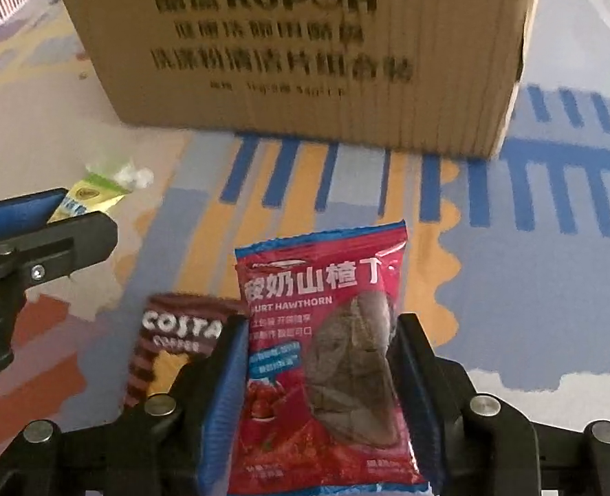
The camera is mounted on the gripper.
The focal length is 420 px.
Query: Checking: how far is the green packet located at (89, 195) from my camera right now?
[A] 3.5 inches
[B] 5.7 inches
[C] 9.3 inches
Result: [B]
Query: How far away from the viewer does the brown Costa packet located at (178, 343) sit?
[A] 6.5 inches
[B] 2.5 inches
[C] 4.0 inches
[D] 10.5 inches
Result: [A]
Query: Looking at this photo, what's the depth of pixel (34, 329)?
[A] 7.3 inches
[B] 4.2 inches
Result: [A]
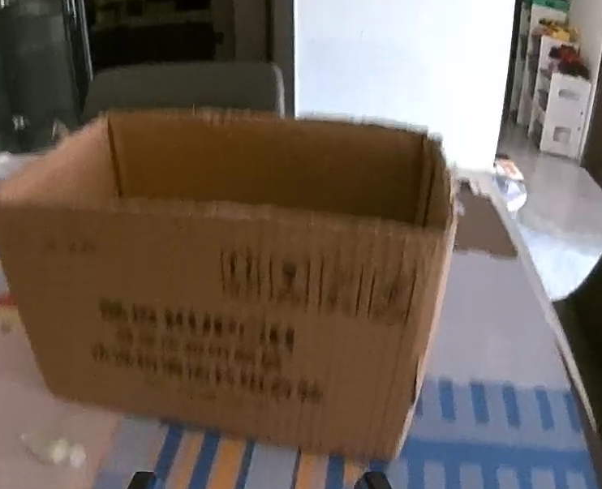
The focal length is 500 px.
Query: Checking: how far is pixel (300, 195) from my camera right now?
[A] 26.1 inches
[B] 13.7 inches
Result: [B]
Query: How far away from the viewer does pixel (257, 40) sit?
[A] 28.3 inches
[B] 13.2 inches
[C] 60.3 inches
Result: [C]
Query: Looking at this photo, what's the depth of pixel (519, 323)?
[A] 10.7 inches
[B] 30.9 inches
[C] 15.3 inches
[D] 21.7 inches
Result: [C]
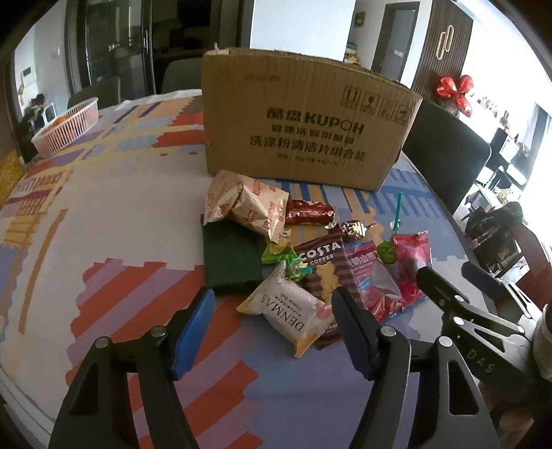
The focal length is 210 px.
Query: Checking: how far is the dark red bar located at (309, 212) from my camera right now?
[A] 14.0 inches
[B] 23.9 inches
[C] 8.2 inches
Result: [C]
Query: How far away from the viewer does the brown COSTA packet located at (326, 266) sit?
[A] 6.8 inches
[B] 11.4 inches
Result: [A]
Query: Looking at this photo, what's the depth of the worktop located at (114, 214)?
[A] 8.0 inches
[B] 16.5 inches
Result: [A]
